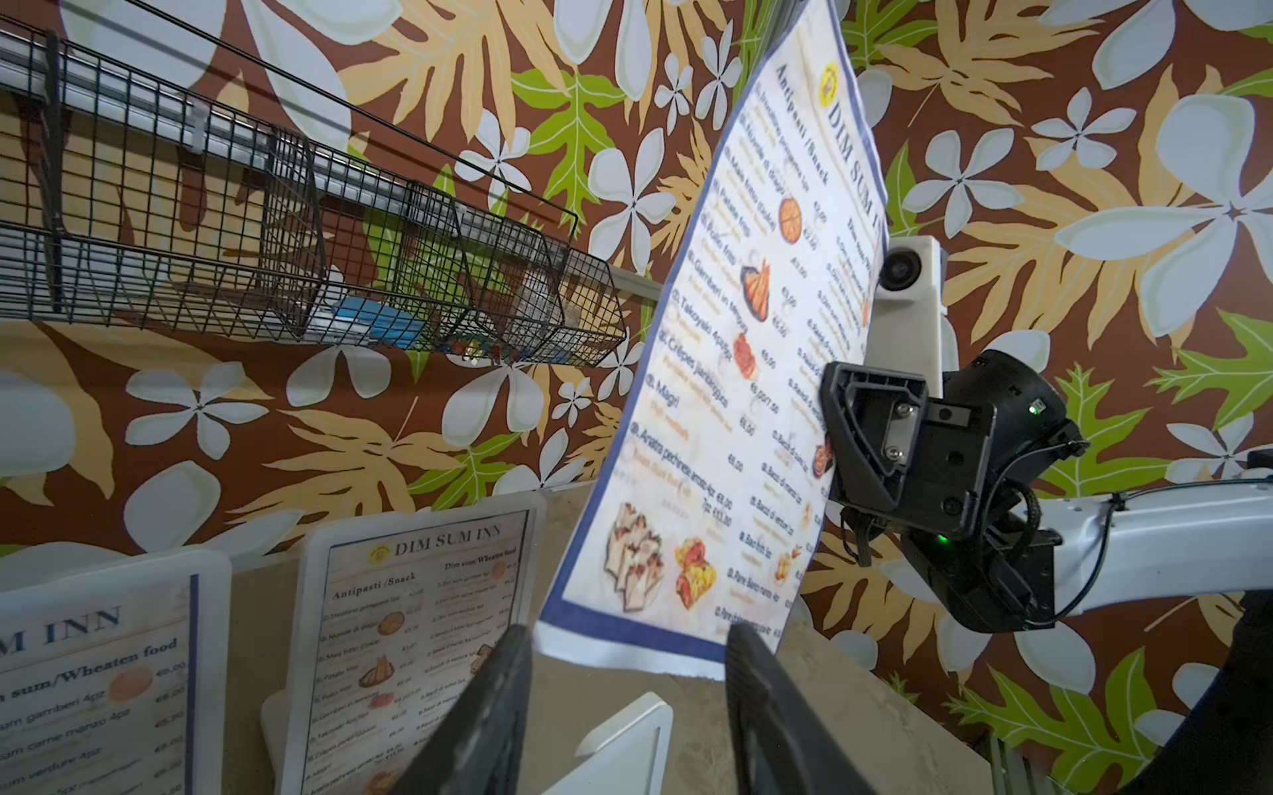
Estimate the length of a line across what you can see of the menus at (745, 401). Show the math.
Real size: about 20.8 cm
Opposite edges: (644, 669), (859, 102)
Size in pixels = sqrt((859 - 644)^2 + (669 - 102)^2) = 606 px
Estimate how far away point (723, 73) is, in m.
0.777
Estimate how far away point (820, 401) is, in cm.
18.3
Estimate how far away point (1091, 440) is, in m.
0.581
